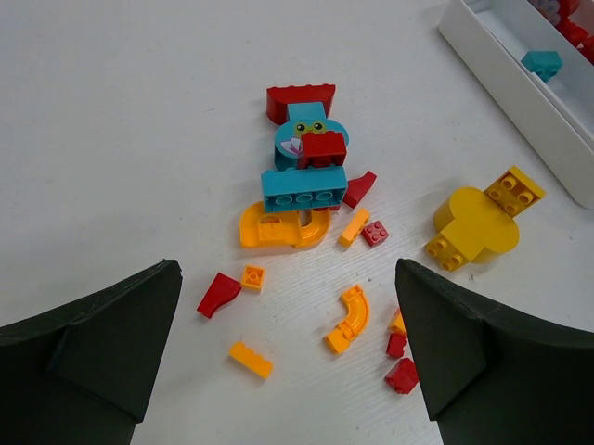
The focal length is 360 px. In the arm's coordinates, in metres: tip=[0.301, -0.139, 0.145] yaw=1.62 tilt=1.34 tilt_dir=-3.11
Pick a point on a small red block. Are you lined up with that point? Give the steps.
Small red block: at (374, 232)
Going straight down, the gripper lands at: (278, 327)
Error right in the picture ≈ 0.077 m
Error up in the picture ≈ 0.076 m
Picture right, in the arm's axes = (cos(yaw), sin(yaw)) = (cos(1.62), sin(1.62)) = (-0.049, 0.999)
Picture up, in the arm's axes = (-sin(yaw), cos(yaw)) = (-0.999, -0.049)
Move = error right × picture right + error up × picture up = 0.077 × (-0.049, 0.999) + 0.076 × (-0.999, -0.049) = (-0.080, 0.073) m
New position = tip + move = (0.301, -0.139) + (-0.080, 0.073) = (0.221, -0.066) m
Distance to move = √((-0.080)² + 0.073²) = 0.108 m
Lined up (within 0.02 m)? 0.108 ≥ 0.02, so no
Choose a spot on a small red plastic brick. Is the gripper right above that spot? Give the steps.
Small red plastic brick: at (224, 289)
Going straight down, the gripper lands at: (278, 327)
Error right in the picture ≈ -0.041 m
Error up in the picture ≈ 0.024 m
Picture right, in the arm's axes = (cos(yaw), sin(yaw)) = (cos(1.62), sin(1.62)) = (-0.049, 0.999)
Picture up, in the arm's axes = (-sin(yaw), cos(yaw)) = (-0.999, -0.049)
Move = error right × picture right + error up × picture up = -0.041 × (-0.049, 0.999) + 0.024 × (-0.999, -0.049) = (-0.022, -0.042) m
New position = tip + move = (0.301, -0.139) + (-0.022, -0.042) = (0.279, -0.181) m
Distance to move = √((-0.022)² + (-0.042)²) = 0.047 m
Lined up (within 0.02 m)? 0.047 ≥ 0.02, so no
